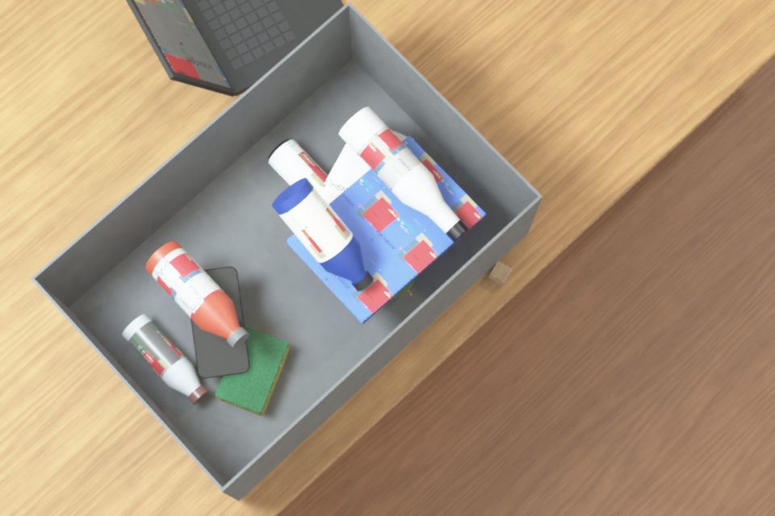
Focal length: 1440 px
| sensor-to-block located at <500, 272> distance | 219 cm |
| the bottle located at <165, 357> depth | 213 cm |
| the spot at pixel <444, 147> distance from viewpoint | 223 cm |
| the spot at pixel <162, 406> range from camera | 216 cm |
